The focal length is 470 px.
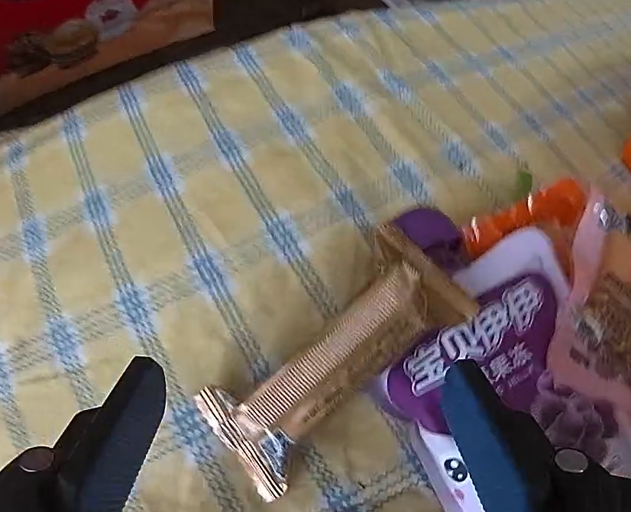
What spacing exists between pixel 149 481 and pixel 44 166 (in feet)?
0.44

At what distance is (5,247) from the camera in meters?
0.16

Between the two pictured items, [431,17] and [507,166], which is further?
[431,17]

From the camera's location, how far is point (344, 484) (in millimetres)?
134

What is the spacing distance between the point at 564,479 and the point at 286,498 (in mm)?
89

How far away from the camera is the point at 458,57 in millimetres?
232

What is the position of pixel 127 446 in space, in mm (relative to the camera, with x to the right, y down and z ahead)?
(-38, 39, 85)

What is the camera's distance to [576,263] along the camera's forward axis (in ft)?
0.46

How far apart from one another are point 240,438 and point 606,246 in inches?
5.36

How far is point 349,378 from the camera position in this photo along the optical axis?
4.99 inches

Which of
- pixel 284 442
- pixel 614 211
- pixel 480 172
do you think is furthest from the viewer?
pixel 480 172

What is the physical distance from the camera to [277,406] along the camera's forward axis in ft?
0.41

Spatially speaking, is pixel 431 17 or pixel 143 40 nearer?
pixel 431 17

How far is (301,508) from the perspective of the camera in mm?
130

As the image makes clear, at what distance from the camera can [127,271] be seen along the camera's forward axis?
16.1 cm

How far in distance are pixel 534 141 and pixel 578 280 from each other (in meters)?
0.10

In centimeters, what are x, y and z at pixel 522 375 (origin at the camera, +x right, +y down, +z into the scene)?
(6.4, 3.7, 13.4)

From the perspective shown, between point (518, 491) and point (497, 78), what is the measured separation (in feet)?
0.72

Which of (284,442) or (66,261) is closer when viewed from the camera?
(284,442)

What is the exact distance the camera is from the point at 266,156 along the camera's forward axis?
0.613 ft

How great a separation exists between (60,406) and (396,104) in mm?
186

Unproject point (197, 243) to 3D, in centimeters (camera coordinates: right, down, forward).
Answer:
(-4.3, -0.4, 16.8)

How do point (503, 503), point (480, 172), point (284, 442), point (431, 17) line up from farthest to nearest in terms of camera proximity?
point (431, 17) → point (480, 172) → point (284, 442) → point (503, 503)
